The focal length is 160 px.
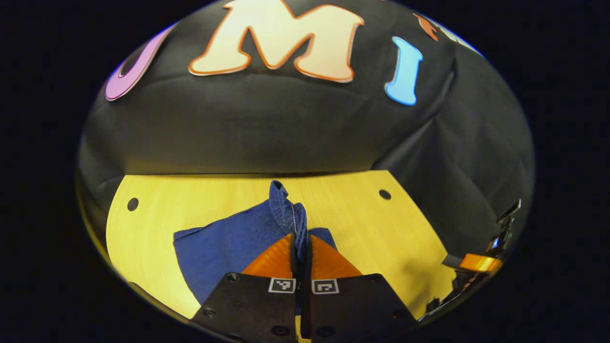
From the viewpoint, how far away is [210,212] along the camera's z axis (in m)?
0.32

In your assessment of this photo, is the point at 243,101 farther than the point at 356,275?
Yes

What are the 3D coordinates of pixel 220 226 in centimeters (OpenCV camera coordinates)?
(-15.9, 11.7, 24.2)

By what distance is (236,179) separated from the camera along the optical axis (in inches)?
16.26

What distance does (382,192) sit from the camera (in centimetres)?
49.4

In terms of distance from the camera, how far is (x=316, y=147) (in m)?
0.39

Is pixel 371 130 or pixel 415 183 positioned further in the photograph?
pixel 415 183

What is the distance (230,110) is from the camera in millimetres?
258

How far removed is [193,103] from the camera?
21.6 centimetres

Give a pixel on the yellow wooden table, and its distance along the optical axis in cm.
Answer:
[363, 210], 42.1 cm

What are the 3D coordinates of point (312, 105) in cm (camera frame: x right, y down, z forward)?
(1.7, -15.9, 30.2)

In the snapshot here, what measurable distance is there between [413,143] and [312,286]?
60.2cm

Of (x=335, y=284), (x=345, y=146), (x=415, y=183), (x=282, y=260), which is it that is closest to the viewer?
(x=335, y=284)

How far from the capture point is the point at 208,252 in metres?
0.20

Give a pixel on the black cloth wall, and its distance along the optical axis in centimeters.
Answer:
(267, 133), 32.6 centimeters

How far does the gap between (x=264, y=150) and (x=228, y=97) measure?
16.8 centimetres

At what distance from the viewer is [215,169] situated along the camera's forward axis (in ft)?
1.20

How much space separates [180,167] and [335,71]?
469 mm

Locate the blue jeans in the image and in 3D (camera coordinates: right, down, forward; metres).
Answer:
[223, 244], at (-0.143, 0.143, 0.215)

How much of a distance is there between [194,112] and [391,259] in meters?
0.60
